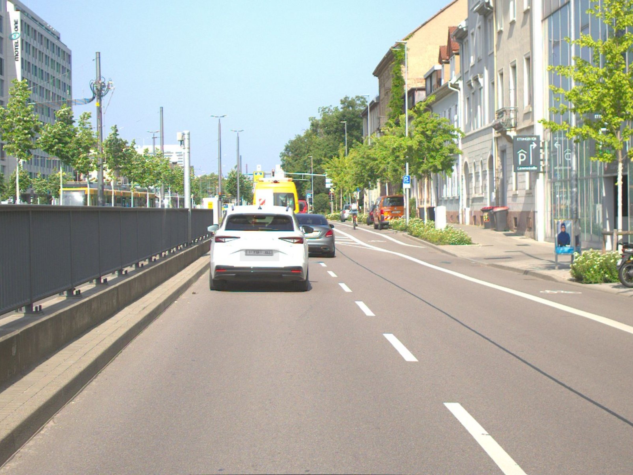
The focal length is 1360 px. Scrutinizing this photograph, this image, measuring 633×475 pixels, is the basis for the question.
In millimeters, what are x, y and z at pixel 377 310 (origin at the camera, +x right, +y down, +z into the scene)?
(895, 1076, 19982)

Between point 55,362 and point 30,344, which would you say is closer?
point 30,344

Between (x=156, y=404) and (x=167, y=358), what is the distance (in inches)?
121

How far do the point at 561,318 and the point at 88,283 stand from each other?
737 centimetres

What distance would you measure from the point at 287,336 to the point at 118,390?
5098mm

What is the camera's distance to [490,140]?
7341 cm

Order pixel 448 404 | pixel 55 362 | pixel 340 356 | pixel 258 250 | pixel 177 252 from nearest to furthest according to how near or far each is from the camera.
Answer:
pixel 448 404 → pixel 55 362 → pixel 340 356 → pixel 258 250 → pixel 177 252

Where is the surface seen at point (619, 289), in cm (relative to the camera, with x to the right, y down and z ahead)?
(596, 101, 2675)

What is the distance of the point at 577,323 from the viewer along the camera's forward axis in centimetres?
1857

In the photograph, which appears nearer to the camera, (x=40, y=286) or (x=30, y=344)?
(x=30, y=344)

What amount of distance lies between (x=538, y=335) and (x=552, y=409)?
21.2 feet

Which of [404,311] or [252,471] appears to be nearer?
[252,471]

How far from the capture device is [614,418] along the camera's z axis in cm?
1000

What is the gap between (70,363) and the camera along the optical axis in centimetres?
1177

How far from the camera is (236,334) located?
639 inches

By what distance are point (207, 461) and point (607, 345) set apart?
332 inches

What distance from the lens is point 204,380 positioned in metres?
11.9

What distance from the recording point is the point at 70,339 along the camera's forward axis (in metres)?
12.8

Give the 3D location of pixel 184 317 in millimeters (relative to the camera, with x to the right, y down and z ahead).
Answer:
(-1806, 1092, 18577)

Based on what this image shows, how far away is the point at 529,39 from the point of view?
2409 inches

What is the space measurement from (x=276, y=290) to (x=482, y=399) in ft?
46.0

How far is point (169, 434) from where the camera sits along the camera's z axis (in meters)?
9.03

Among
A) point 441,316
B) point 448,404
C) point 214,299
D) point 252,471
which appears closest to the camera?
point 252,471
